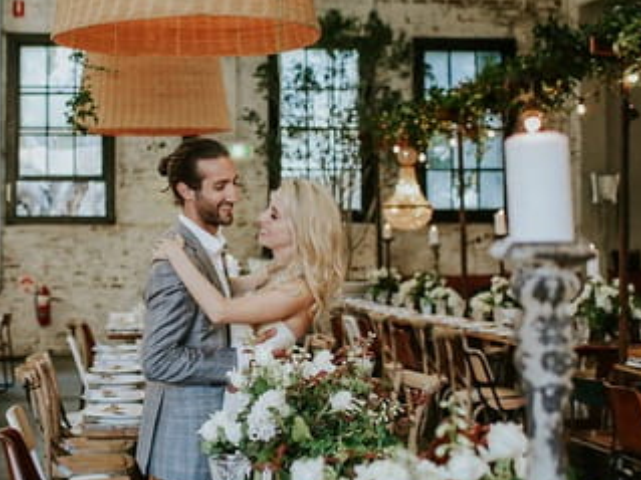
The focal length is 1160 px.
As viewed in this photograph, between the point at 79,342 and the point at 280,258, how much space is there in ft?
17.7

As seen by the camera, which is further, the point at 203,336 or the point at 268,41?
the point at 203,336

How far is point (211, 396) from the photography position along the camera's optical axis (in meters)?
3.43

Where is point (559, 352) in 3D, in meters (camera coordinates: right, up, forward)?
(0.30, -0.14, 1.51)

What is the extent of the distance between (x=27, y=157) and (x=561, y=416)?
13800mm

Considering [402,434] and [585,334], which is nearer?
[402,434]

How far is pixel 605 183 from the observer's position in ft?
41.9

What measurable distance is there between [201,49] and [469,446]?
130 centimetres

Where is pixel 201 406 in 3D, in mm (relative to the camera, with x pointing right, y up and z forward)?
(-350, -492, 3428)

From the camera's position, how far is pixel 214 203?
3612 millimetres

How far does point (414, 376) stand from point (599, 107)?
10.3 meters

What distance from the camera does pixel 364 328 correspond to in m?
11.1

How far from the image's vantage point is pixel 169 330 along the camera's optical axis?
3.42 meters

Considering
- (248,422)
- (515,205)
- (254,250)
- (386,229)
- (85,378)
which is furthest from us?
(254,250)

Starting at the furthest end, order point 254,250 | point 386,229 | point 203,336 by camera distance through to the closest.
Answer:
1. point 254,250
2. point 386,229
3. point 203,336

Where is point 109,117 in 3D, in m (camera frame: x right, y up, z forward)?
(-0.98, 0.57, 5.35)

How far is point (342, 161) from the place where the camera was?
14.9m

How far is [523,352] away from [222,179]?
219 cm

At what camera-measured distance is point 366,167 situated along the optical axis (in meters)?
15.0

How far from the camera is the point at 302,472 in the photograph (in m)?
1.87

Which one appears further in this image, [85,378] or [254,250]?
[254,250]

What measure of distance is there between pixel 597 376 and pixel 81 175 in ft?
27.1

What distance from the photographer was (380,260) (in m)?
15.1
